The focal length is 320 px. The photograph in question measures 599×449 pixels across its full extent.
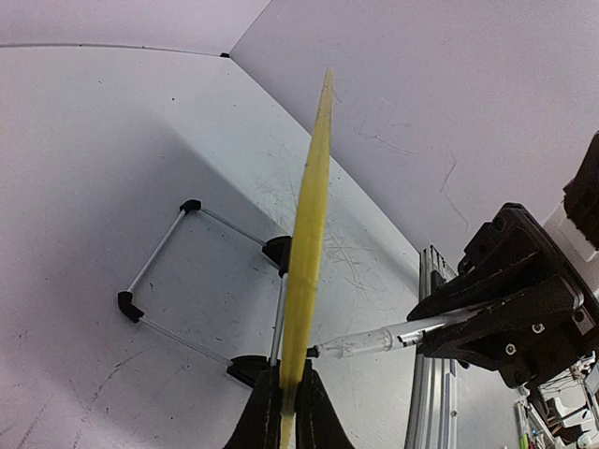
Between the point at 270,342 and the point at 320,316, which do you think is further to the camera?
the point at 320,316

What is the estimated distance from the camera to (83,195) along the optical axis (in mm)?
244

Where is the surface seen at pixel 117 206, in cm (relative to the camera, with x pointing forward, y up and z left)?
(26.5, 1.2, 16.1)

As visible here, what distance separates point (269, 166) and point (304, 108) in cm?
32.7

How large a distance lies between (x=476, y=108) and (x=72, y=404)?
83.0cm

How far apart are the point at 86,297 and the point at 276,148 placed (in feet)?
1.439

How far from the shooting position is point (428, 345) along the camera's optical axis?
0.367 ft

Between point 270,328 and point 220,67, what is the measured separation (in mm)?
600

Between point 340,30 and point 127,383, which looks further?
point 340,30

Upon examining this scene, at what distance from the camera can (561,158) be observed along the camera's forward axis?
573 mm

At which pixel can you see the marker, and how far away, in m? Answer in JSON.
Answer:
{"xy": [374, 341], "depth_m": 0.107}

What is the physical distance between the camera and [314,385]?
7.9cm

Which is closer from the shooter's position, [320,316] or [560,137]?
[320,316]

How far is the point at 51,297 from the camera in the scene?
175 millimetres

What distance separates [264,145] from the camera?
0.550 metres

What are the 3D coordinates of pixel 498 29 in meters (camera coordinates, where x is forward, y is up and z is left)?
(0.536, 0.435, -0.475)

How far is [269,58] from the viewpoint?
0.759 meters

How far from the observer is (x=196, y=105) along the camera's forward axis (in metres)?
0.478
